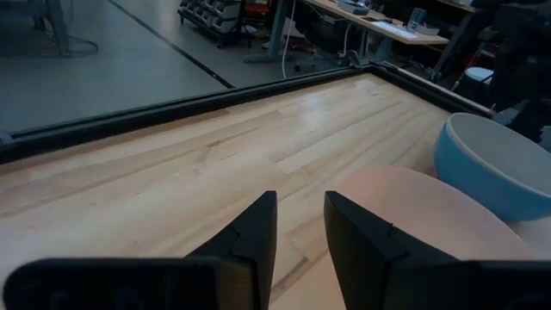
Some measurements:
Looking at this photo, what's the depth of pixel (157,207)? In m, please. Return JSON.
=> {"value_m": 0.247}
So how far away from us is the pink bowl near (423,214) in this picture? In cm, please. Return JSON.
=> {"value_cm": 30.3}
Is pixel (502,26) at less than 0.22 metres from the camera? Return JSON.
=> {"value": false}
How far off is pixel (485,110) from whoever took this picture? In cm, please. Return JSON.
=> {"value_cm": 66.3}
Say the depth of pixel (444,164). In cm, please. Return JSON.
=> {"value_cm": 36.9}
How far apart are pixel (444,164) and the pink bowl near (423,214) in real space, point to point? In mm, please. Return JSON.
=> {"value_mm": 106}
